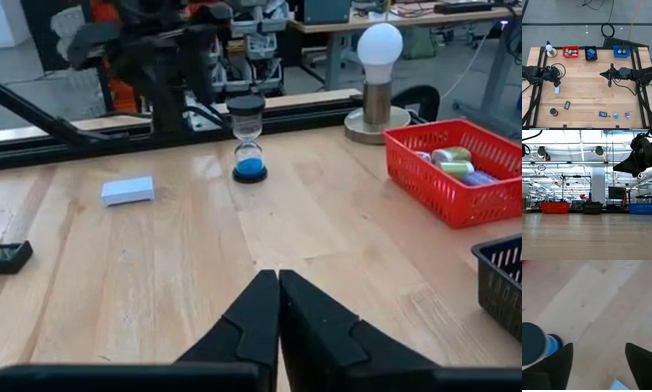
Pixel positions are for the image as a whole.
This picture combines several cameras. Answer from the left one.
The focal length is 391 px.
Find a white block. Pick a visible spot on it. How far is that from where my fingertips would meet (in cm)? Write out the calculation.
Where the fingertips would meet: at (275, 285), depth ≈ 10.9 cm
White block: at (127, 190), depth ≈ 47.1 cm
Forward = object depth − fingertip depth = 47.1 − 10.9 = 36.2 cm
Right of the fingertips ≈ -14.4 cm
Down from the fingertips ≈ -5.3 cm
Straight-line distance = √(forward² + right² + down²) = √(36.2² + (-14.4)² + (-5.3)²) = 39.3 cm
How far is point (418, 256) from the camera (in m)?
0.364
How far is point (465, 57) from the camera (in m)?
3.823
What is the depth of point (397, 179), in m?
0.467
